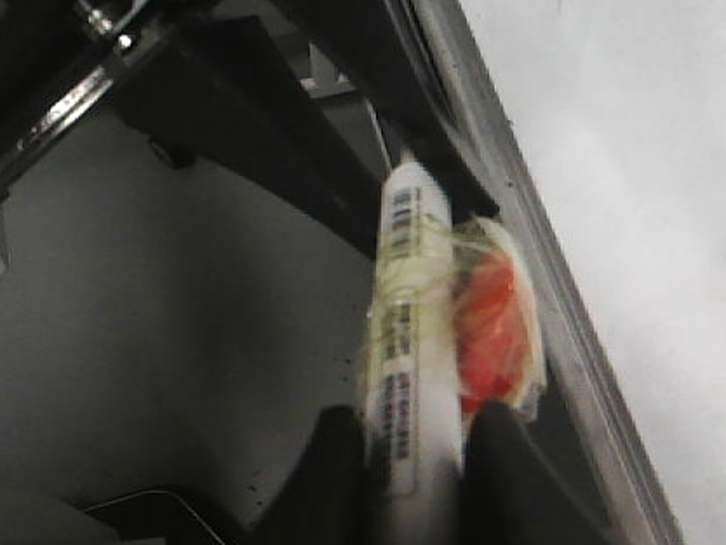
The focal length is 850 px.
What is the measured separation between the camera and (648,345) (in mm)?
275

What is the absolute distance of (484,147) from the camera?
1.087 ft

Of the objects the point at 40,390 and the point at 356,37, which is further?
the point at 40,390

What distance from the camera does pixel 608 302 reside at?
28.8cm

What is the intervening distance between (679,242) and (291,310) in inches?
39.55

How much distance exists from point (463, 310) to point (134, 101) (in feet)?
0.24

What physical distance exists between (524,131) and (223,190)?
1.05 meters

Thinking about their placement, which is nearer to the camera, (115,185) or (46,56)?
(46,56)

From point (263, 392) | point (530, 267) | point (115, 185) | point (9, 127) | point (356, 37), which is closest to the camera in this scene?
point (356, 37)

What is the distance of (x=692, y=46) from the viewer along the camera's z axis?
272 millimetres

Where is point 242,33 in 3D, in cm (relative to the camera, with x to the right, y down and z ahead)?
(-2.5, -5.1, 18.3)

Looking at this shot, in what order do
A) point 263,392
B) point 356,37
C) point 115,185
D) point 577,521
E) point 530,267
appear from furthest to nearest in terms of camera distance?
point 115,185 > point 263,392 > point 530,267 > point 356,37 > point 577,521

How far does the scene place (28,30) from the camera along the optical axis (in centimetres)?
16.1

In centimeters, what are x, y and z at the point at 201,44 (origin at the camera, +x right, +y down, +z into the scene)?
(-3.0, -4.2, 15.9)

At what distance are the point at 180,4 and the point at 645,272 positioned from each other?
183 mm

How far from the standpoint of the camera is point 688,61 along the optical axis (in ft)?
0.90

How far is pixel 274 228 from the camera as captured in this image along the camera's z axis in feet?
4.28

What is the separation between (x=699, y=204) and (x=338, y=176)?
0.15m

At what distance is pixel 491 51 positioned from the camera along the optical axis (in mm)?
337

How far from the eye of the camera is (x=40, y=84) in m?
0.17

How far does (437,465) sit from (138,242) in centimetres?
124.5

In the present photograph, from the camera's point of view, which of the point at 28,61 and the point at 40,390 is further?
the point at 40,390

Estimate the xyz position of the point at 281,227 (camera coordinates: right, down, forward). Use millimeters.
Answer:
(-124, -69, 1306)
